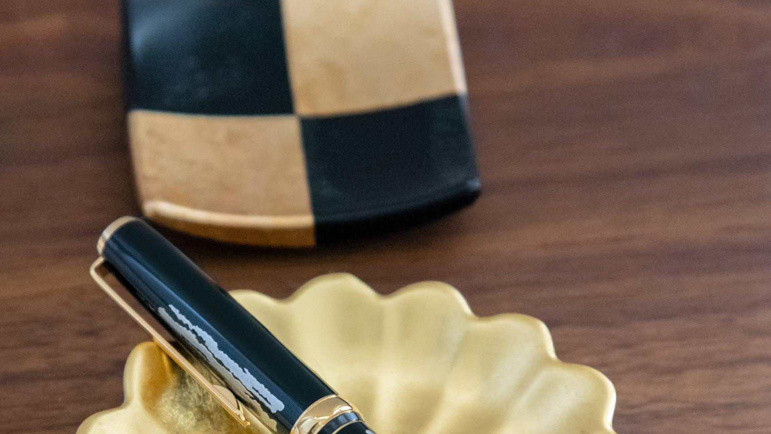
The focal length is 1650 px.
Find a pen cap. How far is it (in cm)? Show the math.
Position in the image: (211, 325)
Endpoints: (108, 228), (304, 410)
Size in pixels = √((304 − 108)² + (410 − 228)²) = 267 px
Physical size ≈ 5.0 cm
Distance = focal length × physical size / size in pixels = 1650 × 5.0 / 267 = 30.9 cm
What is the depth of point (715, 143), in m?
0.390
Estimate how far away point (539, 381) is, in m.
0.321
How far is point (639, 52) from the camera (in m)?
0.413
